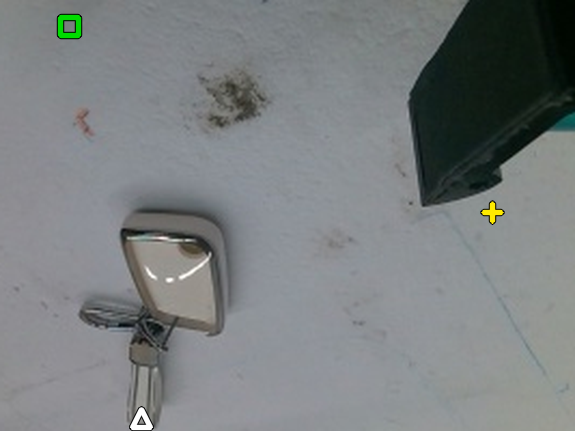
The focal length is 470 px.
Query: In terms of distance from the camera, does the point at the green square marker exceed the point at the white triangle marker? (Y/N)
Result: N
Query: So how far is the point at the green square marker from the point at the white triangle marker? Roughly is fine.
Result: 0.23 m
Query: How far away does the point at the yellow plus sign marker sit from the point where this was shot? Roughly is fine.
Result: 0.18 m
